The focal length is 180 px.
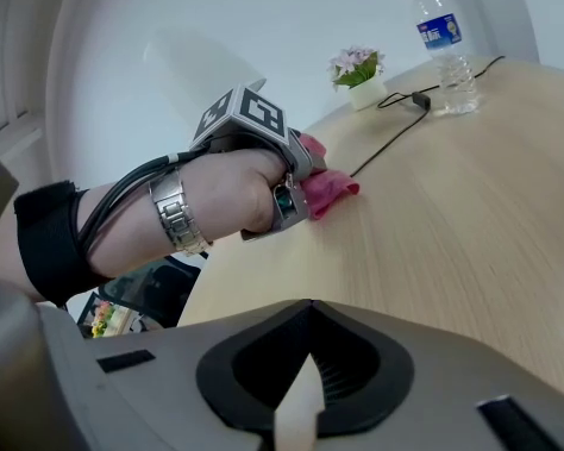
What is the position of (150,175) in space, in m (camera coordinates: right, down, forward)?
(-0.092, -0.032, 0.110)

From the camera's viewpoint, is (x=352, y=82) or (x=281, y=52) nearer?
(x=352, y=82)

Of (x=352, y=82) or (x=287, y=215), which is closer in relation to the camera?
(x=287, y=215)

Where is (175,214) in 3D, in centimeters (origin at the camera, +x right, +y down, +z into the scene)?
(-7.3, -0.6, 11.6)

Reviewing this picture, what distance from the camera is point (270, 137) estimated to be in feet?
0.535

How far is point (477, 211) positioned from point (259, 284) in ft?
0.985

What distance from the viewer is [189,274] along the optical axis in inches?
48.48

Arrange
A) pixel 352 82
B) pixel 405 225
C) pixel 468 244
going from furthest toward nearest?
pixel 352 82 > pixel 405 225 > pixel 468 244

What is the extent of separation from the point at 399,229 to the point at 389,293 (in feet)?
0.241

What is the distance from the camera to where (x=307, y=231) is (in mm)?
286

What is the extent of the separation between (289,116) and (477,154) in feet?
2.716

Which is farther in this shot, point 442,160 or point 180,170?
point 442,160

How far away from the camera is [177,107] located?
0.794m

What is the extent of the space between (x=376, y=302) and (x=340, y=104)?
2.805ft

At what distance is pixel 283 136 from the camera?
17.4 centimetres

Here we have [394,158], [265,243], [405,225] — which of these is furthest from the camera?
[265,243]

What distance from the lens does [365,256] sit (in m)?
0.183

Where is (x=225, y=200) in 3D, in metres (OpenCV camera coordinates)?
(-0.043, -0.018, 0.135)

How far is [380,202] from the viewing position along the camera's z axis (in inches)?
8.36

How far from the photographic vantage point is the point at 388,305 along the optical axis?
0.135 m

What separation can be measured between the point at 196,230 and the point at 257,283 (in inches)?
7.41

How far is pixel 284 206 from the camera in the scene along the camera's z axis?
18.3 centimetres
